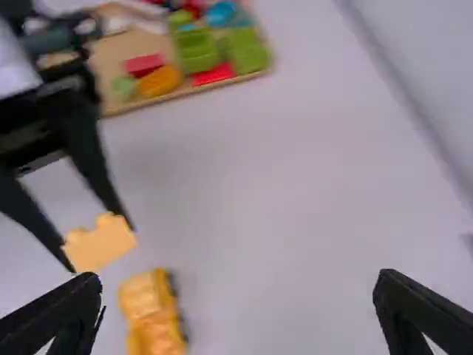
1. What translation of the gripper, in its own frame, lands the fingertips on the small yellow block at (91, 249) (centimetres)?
left 7.9 centimetres, down 2.7 centimetres, forward 5.1 centimetres
